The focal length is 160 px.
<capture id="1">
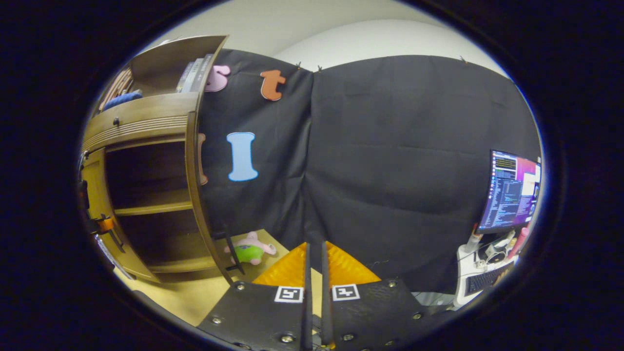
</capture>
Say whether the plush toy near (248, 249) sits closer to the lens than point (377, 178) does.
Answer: Yes
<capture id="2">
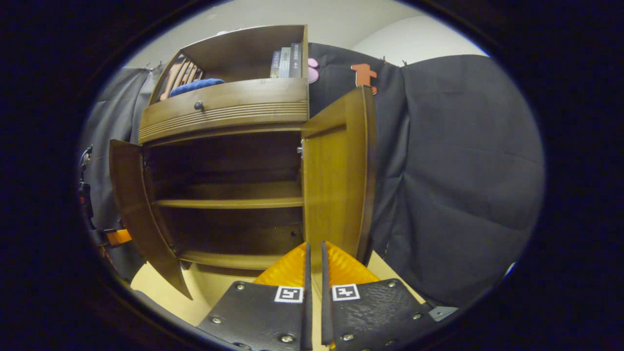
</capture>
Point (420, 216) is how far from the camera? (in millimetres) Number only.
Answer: 801
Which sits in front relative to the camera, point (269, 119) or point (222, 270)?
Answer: point (269, 119)
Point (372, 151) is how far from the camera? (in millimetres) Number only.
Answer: 120
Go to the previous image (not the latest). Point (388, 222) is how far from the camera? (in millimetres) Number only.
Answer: 725
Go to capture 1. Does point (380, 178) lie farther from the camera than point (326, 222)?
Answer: No
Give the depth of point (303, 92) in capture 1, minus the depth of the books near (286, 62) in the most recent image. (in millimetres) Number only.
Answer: 630
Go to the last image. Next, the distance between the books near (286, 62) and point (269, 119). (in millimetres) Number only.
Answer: 353
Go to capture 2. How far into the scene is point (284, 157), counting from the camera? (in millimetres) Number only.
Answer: 695
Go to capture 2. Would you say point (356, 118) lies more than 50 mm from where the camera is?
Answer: Yes
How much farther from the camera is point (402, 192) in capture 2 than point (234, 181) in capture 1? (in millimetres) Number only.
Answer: 150
